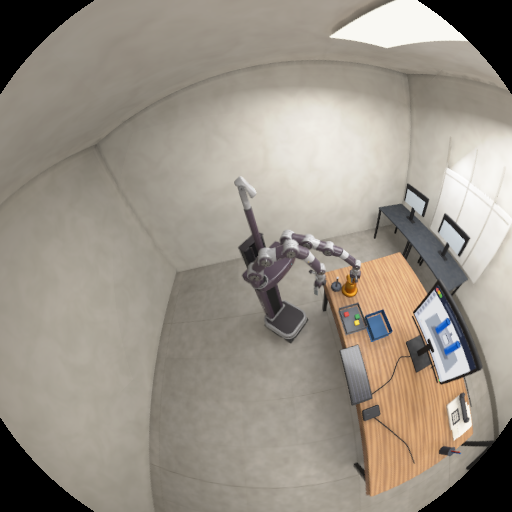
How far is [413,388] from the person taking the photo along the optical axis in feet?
2.465

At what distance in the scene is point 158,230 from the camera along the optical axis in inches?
110.76

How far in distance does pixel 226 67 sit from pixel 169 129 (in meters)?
1.052

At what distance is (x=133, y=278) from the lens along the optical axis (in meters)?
2.291

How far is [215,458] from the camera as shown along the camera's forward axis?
43.83 inches

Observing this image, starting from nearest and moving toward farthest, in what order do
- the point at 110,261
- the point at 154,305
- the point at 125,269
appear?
the point at 110,261, the point at 125,269, the point at 154,305

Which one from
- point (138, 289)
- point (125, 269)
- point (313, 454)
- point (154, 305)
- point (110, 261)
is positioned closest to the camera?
point (313, 454)

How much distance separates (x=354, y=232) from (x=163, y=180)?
11.049ft

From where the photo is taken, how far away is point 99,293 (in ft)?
5.267

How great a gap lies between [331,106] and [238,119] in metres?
1.207

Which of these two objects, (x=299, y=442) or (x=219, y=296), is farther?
(x=219, y=296)

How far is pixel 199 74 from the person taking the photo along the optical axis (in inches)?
44.39

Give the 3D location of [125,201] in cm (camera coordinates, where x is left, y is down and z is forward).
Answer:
(210.0, -87.7, 232.1)

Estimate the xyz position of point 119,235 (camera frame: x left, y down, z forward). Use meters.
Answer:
(1.996, -0.300, 2.136)

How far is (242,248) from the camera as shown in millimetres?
1342

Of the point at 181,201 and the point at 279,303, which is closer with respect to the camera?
the point at 279,303

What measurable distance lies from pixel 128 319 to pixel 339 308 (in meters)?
2.572

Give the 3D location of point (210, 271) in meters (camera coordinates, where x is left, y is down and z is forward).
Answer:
(0.848, 0.289, 3.321)

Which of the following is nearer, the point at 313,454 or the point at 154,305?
the point at 313,454

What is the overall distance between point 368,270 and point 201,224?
96.33 inches

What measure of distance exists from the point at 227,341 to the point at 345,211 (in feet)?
9.002

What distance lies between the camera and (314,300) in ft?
7.850

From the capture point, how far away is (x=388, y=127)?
170.7 cm
